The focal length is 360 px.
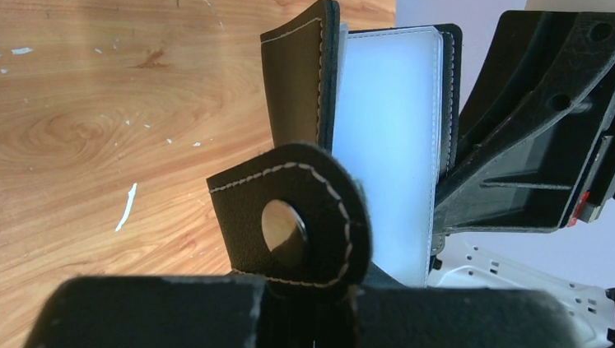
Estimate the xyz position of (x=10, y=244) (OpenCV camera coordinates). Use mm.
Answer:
(-154, 37, 186)

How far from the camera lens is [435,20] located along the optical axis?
0.626 metres

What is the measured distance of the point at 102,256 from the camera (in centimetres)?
23.0

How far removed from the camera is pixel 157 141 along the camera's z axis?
252mm

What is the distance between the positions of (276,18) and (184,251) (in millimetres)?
230

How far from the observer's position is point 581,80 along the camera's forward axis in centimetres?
14.5

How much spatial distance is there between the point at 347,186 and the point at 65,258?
216 millimetres

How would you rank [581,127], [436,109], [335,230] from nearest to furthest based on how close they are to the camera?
[335,230] → [436,109] → [581,127]

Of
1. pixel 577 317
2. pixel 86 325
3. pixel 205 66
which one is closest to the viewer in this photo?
pixel 86 325

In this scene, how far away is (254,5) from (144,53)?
12.4cm

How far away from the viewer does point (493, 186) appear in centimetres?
15.7

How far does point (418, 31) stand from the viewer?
13.0cm

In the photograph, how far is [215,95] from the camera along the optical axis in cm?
29.1

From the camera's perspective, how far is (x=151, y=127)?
245 millimetres

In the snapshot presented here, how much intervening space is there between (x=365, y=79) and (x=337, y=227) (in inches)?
2.99

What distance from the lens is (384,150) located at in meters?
0.131

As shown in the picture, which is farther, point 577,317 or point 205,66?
point 577,317

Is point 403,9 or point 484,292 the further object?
point 403,9

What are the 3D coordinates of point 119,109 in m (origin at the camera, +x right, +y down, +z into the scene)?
(-0.119, -0.041, 0.225)

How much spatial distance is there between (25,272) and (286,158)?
0.661ft

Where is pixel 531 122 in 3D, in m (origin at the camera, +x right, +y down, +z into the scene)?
(0.097, -0.022, 0.151)

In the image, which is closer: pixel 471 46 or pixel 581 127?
pixel 581 127

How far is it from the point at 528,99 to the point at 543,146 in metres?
0.027
